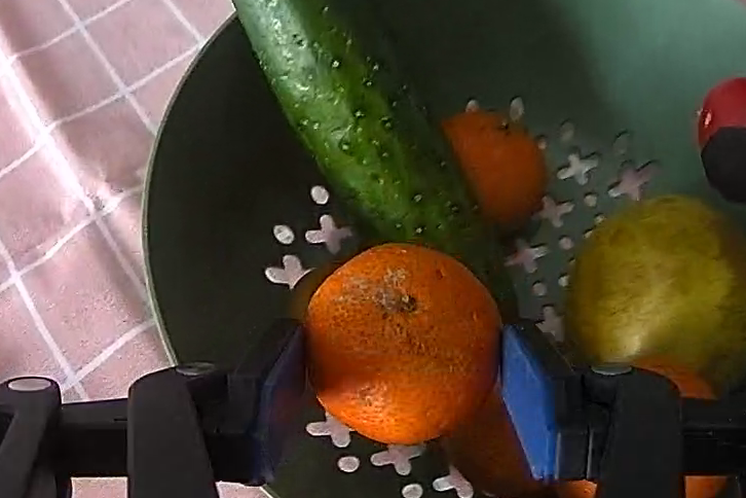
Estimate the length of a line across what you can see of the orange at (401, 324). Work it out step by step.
Real span ≈ 4.1 cm
Edges: (391, 243), (418, 444)
Apparent span = sqrt((418 - 391)^2 + (444 - 243)^2) = 203 px
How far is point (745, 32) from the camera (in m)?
0.22
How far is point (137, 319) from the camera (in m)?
0.24
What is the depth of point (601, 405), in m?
0.10
